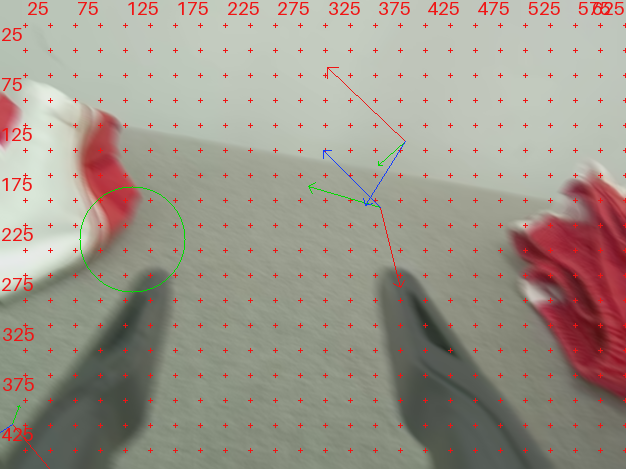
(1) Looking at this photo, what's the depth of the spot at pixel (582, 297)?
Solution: about 11.0 inches
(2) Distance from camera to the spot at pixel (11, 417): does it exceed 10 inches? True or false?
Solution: false
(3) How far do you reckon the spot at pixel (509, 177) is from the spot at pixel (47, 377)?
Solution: about 23.1 inches
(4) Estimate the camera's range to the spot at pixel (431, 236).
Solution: about 13.7 inches
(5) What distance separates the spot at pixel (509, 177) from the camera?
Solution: about 25.9 inches
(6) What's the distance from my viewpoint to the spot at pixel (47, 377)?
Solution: about 7.6 inches
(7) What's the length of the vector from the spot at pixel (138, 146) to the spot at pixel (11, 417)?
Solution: about 10.1 inches
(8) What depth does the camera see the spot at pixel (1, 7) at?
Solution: about 20.6 inches
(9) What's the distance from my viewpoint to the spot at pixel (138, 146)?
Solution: about 15.5 inches
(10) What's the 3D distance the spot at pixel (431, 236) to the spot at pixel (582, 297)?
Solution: about 3.8 inches
